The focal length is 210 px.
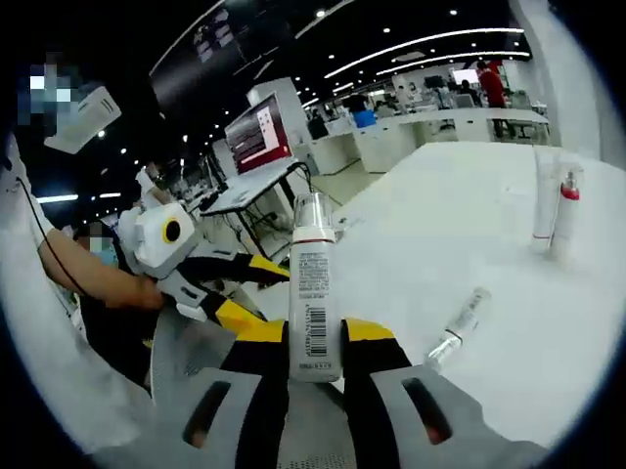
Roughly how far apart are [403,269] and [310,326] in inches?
11.35

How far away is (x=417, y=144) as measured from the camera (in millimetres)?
2746

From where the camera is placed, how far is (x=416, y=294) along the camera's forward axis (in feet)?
0.937

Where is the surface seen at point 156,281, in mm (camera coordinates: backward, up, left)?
(-191, -62, 191)

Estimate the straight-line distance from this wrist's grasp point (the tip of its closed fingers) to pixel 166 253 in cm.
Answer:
18.0

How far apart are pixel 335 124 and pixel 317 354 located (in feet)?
12.294

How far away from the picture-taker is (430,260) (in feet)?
1.081

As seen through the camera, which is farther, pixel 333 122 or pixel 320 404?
pixel 333 122

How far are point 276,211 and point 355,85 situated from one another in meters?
4.965

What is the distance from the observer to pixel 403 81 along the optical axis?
14.439ft

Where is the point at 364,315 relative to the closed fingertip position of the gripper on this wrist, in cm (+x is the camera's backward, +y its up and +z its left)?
(-16.9, -7.6, -6.5)

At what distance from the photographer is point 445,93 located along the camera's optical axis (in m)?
3.764

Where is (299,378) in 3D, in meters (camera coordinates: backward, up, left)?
(-0.090, -0.079, 0.008)

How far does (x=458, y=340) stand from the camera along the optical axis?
0.189 m

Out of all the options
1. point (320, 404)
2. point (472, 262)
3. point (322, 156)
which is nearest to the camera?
point (320, 404)

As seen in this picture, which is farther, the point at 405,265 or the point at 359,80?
the point at 359,80

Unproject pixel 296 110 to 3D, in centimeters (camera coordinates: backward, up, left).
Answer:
(-441.4, 291.1, 43.9)

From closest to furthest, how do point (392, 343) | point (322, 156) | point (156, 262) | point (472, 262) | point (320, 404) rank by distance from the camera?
point (392, 343) → point (156, 262) → point (320, 404) → point (472, 262) → point (322, 156)

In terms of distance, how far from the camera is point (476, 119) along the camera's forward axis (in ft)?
4.710

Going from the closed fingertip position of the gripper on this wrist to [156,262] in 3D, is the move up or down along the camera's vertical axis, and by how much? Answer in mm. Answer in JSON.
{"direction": "up", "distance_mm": 22}

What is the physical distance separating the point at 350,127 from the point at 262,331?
363.5 centimetres

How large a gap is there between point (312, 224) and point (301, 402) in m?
0.238

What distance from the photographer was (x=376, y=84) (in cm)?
471.8

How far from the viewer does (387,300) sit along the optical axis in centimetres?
30.1

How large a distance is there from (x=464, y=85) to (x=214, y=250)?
5.273 m

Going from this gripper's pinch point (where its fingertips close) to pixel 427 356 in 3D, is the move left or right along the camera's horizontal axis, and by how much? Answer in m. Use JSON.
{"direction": "right", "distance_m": 0.129}

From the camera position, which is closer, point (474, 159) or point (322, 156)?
point (474, 159)
